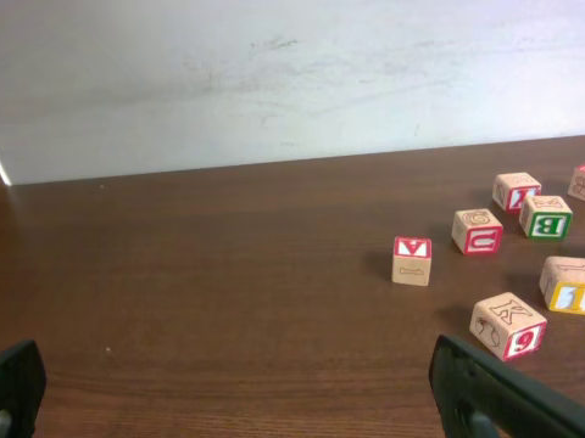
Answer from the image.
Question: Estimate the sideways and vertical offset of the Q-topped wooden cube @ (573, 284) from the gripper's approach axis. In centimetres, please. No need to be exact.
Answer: 24 to the right; 9 down

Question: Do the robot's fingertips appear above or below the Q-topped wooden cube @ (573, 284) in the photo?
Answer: below

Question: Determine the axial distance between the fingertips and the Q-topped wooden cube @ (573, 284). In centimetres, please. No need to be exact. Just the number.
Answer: 17

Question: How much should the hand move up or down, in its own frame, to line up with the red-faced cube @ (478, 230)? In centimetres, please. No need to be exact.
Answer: 9 down

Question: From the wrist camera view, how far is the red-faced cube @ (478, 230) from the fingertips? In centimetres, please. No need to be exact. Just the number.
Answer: 34

